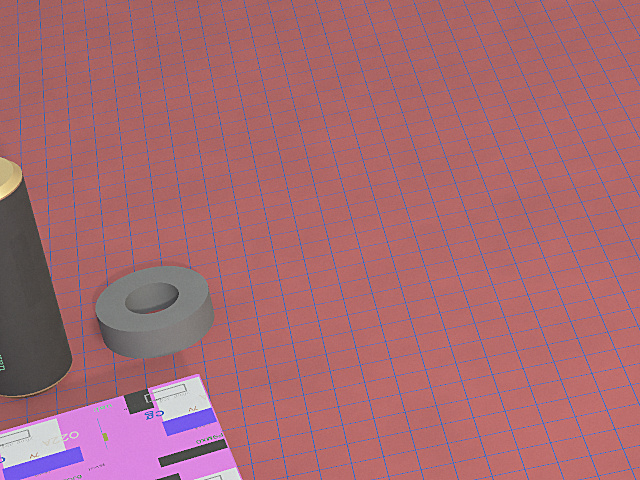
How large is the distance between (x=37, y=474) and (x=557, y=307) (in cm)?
32.3

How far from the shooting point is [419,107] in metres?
1.457

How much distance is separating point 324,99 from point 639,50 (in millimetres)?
215

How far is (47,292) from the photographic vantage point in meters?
1.224

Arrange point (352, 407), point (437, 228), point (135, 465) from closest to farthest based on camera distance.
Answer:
point (135, 465) → point (352, 407) → point (437, 228)

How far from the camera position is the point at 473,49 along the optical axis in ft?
4.966

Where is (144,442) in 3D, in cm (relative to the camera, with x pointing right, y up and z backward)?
(-8.7, -10.1, -109.3)

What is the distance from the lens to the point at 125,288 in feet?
4.233

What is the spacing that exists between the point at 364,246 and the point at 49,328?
206 millimetres

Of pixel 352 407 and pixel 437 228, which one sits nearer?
pixel 352 407

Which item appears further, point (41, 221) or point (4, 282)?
point (41, 221)

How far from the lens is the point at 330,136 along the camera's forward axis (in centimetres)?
144.3

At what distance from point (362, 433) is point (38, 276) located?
20.2cm

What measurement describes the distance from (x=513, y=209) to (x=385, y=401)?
0.644ft

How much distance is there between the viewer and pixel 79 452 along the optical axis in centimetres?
109.5

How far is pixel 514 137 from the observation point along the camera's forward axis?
1.404 metres

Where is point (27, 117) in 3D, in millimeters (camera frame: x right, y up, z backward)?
(-205, 86, -1535)

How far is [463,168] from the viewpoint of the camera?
54.39 inches

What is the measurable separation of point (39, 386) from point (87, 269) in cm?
13.1

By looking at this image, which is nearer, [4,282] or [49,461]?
[49,461]

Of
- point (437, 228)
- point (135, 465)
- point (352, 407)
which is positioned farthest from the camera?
point (437, 228)

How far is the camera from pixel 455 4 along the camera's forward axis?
1576mm

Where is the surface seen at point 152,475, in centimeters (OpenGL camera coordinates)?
(-8.2, -11.5, -106.9)
